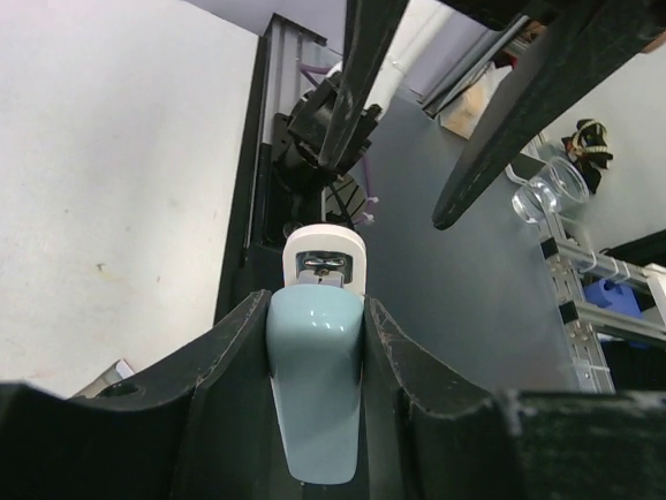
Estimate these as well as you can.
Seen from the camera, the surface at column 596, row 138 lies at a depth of 2330 mm.
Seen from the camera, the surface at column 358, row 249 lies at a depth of 157 mm.
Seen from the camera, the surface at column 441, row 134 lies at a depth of 787 mm.
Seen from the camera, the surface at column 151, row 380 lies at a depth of 78 mm.
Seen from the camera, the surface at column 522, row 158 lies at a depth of 833 mm.
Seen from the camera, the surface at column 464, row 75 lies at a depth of 719 mm.
